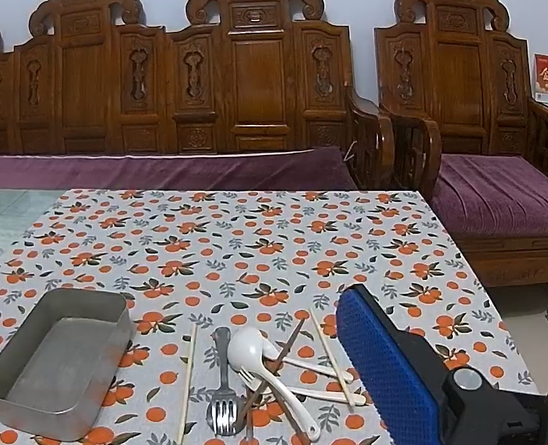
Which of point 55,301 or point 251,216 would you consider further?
point 251,216

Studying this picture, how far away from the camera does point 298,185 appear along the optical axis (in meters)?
1.250

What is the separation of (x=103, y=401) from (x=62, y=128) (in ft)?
4.688

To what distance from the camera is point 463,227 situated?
40.58 inches

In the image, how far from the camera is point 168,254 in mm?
704

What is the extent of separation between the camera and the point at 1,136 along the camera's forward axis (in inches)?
60.29

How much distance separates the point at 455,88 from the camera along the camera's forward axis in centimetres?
147.7

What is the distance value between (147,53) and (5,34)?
729 mm

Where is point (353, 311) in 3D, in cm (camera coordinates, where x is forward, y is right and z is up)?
(11.1, 2.2, -2.4)

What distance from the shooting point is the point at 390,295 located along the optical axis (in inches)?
24.13

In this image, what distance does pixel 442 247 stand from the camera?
731mm

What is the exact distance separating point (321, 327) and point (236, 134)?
109.3 cm

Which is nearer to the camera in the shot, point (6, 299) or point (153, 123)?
point (6, 299)

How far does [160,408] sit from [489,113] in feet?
5.188

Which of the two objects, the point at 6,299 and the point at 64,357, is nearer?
the point at 64,357

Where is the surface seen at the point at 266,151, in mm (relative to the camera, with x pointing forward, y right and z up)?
(1532, -26, 258)

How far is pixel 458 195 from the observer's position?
109.7 cm

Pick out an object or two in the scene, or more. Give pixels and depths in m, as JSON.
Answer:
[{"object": "empty grey metal tray", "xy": [61, 367], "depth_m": 0.446}, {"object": "light chopstick", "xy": [187, 384], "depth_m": 0.452}, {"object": "metal fork", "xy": [224, 394], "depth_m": 0.429}, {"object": "armchair", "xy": [503, 150], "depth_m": 1.505}, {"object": "white spoon", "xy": [248, 350], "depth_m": 0.463}, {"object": "tablecloth", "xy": [238, 245], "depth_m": 0.740}]
